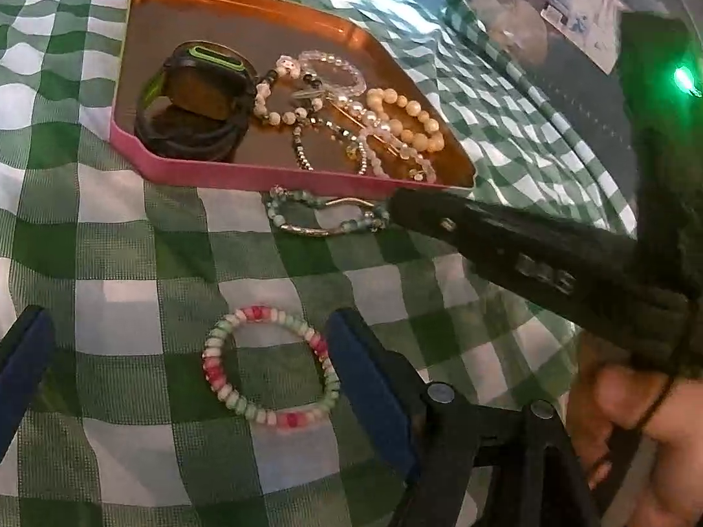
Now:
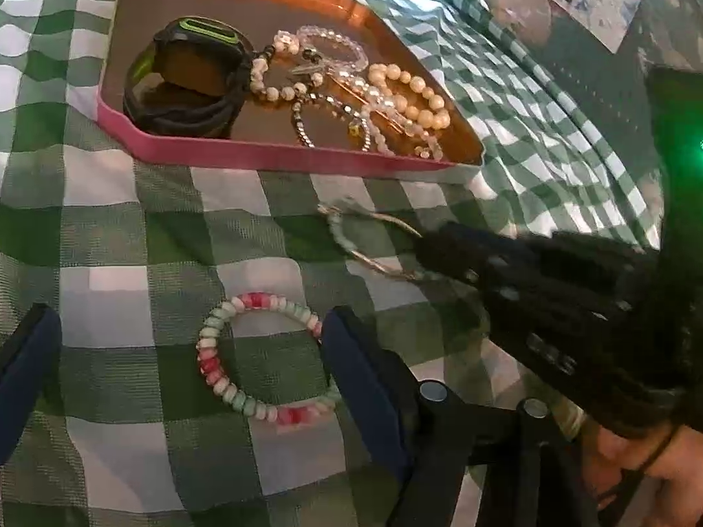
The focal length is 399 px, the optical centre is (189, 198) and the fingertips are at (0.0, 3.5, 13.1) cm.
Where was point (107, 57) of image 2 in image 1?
[118, 79]
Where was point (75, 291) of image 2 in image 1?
[90, 302]
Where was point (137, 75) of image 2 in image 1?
[147, 98]
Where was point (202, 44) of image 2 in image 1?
[209, 71]
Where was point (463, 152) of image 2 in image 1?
[456, 174]
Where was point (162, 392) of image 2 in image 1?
[170, 396]
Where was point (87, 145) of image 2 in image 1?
[100, 164]
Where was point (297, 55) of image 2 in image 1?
[299, 80]
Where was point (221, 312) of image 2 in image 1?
[225, 324]
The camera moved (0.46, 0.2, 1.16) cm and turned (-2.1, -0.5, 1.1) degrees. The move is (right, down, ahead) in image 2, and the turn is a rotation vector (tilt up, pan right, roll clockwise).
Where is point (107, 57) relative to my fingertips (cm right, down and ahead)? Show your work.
Match in image 1: (118, 79)
Lens distortion: too large to triangulate
Depth ≈ 19.6 cm
Right of the camera ≈ -4.3 cm
Down from the camera ≈ -7.4 cm
From the fingertips = (right, down, depth) - fingertips = (-4.3, -7.4, 19.6) - (0.0, 3.5, 13.1) = (-4.3, -10.9, 6.5) cm
If I closed now, would that point be between the fingertips? no
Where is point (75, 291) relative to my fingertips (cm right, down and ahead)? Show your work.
Match in image 1: (90, 302)
Lens distortion: small
Without the rotation = (90, 302) rotated by (2.1, 0.5, -1.1) degrees = (96, 288)
Parallax in x = 96 - 75 = 21 px
Pixels from centre = 96 - 189 = -93 px
Depth = (focal length * move right - pixels from centre * move ahead) / parallax = (399 * 0.46 - (-93) * 1.16) / 21 = (183.54 - (-107.88)) / 21 = 291.42 / 21 = 13.9 cm
Right of the camera ≈ -4.1 cm
Down from the camera ≈ 3.4 cm
From the fingertips = (right, down, depth) - fingertips = (-4.1, 3.4, 13.9) - (0.0, 3.5, 13.1) = (-4.1, -0.1, 0.8) cm
If I closed now, would that point be between the fingertips? maybe
